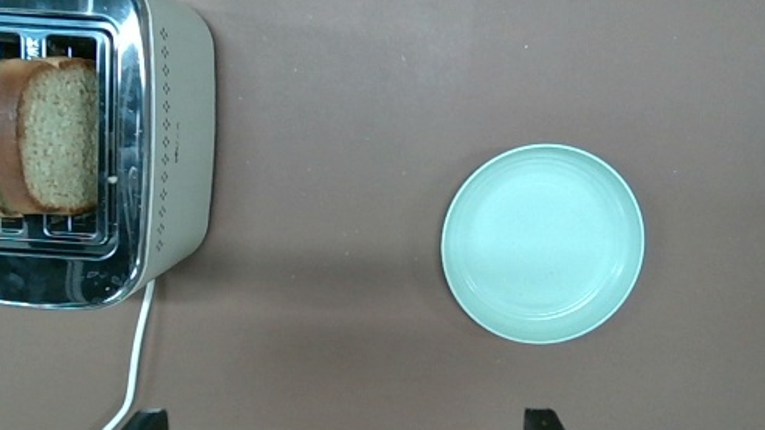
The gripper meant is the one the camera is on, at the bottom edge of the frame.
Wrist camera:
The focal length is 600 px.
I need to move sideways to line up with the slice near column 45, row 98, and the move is 21.1 centimeters left.
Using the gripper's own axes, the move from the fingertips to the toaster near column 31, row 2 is 22.9 centimeters left, 17.0 centimeters up and 25.2 centimeters forward.
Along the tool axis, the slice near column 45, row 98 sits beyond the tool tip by 23.2 centimeters.
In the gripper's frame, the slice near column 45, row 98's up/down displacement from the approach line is 10.4 centimeters up.
